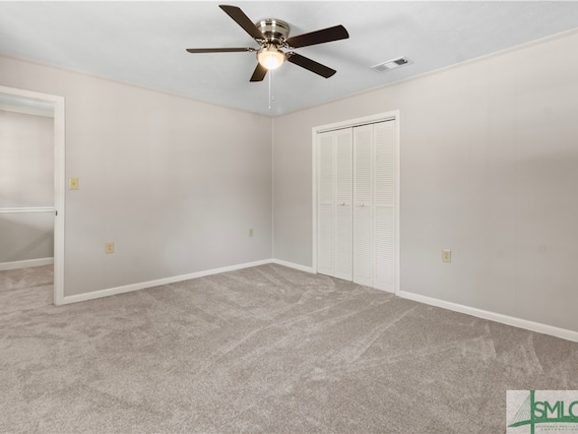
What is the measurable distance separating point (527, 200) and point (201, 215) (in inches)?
135

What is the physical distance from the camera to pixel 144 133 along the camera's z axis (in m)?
3.55

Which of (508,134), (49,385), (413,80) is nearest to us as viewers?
(49,385)

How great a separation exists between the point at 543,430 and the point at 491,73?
2.60m

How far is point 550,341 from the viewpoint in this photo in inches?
92.2

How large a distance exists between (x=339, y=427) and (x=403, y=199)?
2.41m

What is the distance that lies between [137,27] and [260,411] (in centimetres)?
263

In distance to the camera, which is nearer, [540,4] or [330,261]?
[540,4]

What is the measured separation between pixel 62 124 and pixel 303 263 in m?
3.21

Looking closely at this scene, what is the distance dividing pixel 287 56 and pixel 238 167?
238 centimetres

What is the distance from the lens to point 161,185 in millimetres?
3707

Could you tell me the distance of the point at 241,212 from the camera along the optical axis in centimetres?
453

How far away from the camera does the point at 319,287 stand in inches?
144

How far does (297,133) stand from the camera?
4502mm

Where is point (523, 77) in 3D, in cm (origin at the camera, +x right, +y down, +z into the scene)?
(189, -112, 255)

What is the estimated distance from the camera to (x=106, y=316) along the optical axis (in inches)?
108

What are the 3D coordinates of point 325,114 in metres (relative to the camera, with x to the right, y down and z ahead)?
(0.48, -1.34, 4.10)

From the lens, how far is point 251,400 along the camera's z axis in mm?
1646

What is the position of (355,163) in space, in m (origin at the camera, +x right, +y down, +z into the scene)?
(0.80, -0.66, 3.82)

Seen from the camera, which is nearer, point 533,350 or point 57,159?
point 533,350

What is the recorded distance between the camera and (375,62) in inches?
113

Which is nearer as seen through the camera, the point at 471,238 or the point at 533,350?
the point at 533,350

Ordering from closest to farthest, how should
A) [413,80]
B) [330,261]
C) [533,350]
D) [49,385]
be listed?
[49,385], [533,350], [413,80], [330,261]
